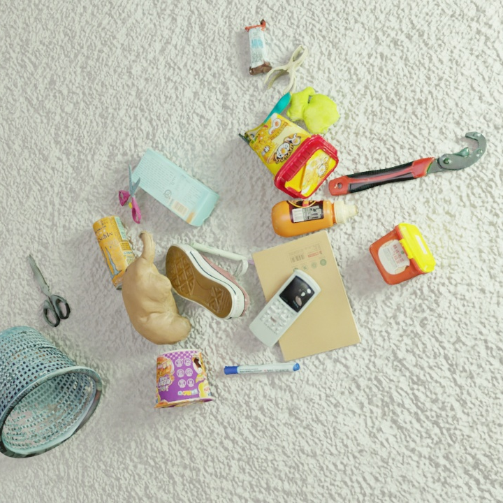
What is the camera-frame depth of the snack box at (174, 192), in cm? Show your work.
Opposite edges: (138, 163), (210, 214)
Physical size parallel to the image plane: about 17.4 cm
Apparent size = sqrt((210 - 138)^2 + (214 - 163)^2) = 88 px
Focal length: about 640 px
Depth = focal length * physical size / apparent size = 640 * 17.4 / 88 = 126.5 cm
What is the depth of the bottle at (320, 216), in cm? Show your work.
Opposite edges: (271, 218), (356, 214)
Physical size parallel to the image plane: about 15.2 cm
Apparent size = sqrt((356 - 271)^2 + (218 - 214)^2) = 85 px
Depth = focal length * physical size / apparent size = 640 * 15.2 / 85 = 114.4 cm
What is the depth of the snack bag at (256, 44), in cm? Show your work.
Opposite edges: (254, 25), (261, 73)
Physical size parallel to the image plane: about 9.4 cm
Apparent size = sqrt((261 - 254)^2 + (73 - 25)^2) = 49 px
Depth = focal length * physical size / apparent size = 640 * 9.4 / 49 = 122.8 cm
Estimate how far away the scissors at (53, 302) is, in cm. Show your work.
Opposite edges: (27, 256), (70, 313)
Physical size parallel to the image plane: about 15.5 cm
Apparent size = sqrt((70 - 27)^2 + (313 - 256)^2) = 71 px
Depth = focal length * physical size / apparent size = 640 * 15.5 / 71 = 139.7 cm
